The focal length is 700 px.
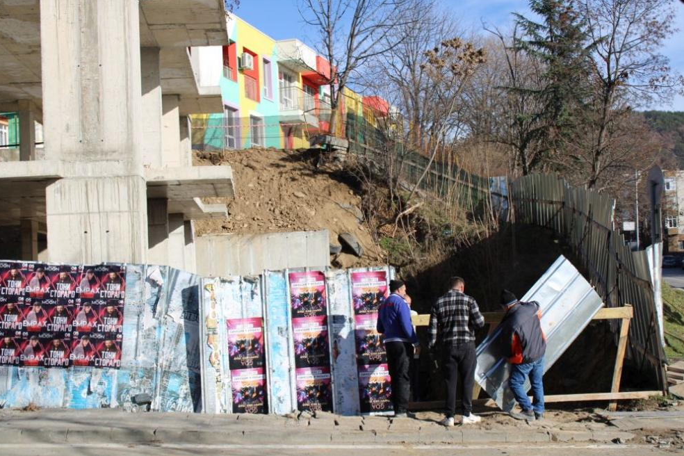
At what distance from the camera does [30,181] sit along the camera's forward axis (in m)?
11.6

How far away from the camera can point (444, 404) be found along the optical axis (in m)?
9.25

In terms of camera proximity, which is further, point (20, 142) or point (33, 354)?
point (20, 142)

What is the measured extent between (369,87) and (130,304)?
2690cm

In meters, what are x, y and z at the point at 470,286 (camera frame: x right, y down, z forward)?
(3.72, 1.70, 20.28)

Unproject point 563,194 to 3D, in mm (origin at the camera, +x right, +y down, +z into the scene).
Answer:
(5543, -827, 17503)

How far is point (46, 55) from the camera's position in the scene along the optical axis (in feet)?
36.4

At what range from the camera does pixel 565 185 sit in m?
17.3

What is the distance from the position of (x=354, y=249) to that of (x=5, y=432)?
1609cm

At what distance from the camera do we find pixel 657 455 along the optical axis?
7.09 meters

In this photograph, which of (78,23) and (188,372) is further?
(78,23)

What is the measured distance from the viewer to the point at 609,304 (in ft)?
39.5

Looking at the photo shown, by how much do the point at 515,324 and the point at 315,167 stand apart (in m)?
18.8

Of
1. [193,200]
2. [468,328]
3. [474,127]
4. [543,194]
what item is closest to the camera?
[468,328]

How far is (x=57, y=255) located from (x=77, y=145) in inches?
69.3

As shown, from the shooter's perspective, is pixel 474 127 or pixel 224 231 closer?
pixel 224 231

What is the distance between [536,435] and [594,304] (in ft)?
7.50

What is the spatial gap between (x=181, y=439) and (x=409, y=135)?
21069mm

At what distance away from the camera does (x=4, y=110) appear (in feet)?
62.6

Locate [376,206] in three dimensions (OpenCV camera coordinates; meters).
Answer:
(1.25, -0.77, 25.45)

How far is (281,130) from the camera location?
32.9 meters

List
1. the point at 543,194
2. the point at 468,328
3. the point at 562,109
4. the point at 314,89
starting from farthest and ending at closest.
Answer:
the point at 314,89 → the point at 562,109 → the point at 543,194 → the point at 468,328

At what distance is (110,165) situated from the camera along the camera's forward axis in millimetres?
11037
